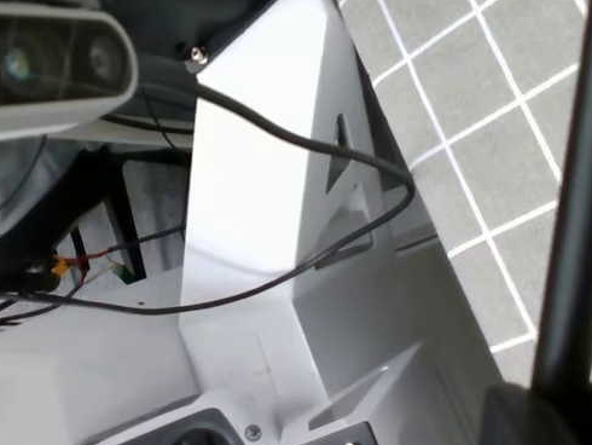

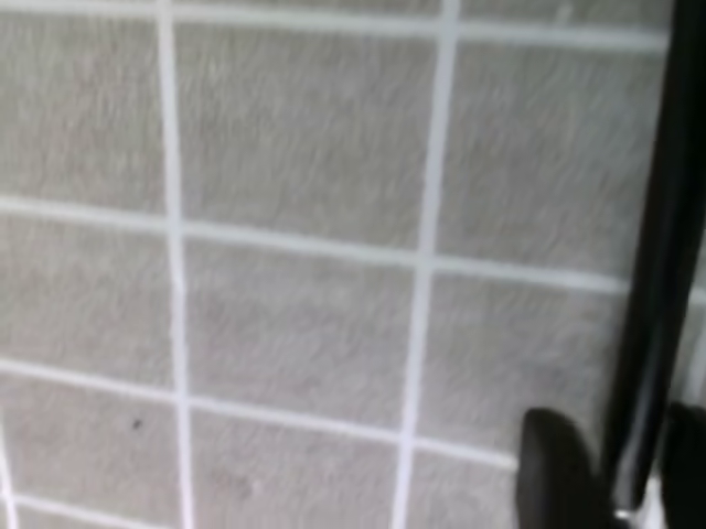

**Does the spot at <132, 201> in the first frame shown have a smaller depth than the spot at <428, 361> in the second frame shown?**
No

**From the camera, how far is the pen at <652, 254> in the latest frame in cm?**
9.6 cm

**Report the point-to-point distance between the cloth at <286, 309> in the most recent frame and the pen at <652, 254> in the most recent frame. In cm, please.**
6.5 cm

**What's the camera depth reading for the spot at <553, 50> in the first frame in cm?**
31.3 cm

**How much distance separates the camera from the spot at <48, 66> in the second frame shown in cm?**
12.4 cm

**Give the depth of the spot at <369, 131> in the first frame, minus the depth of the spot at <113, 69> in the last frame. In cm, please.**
33.2 cm

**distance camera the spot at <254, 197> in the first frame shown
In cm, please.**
45.8 cm

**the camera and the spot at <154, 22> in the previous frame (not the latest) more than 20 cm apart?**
Yes

